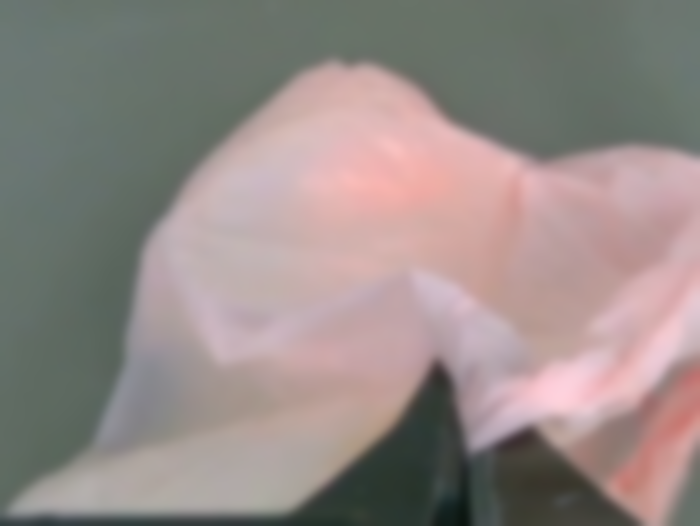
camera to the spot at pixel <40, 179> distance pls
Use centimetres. approx. 37.8 cm
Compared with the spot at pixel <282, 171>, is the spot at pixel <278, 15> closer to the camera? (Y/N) N
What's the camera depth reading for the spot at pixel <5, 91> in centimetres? approx. 38.8 cm
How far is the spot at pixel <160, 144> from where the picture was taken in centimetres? approx. 38.9 cm
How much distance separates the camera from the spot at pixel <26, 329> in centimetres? approx. 36.1 cm
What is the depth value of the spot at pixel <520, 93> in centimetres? approx. 41.7 cm
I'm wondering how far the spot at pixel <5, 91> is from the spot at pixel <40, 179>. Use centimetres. approx. 4.5 cm
